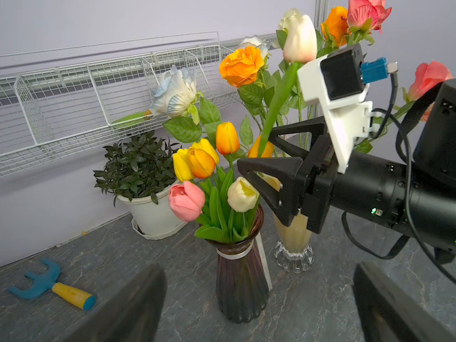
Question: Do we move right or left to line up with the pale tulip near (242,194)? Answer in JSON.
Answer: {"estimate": "left"}

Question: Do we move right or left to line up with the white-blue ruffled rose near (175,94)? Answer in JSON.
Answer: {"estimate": "left"}

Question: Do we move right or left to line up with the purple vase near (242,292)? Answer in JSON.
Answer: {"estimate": "left"}

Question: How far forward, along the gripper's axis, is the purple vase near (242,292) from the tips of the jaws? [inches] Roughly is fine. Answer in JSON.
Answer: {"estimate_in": 7}

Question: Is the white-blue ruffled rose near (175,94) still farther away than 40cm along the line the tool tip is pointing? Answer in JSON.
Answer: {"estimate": false}

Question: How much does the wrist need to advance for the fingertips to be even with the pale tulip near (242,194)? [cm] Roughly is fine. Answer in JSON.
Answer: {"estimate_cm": 14}

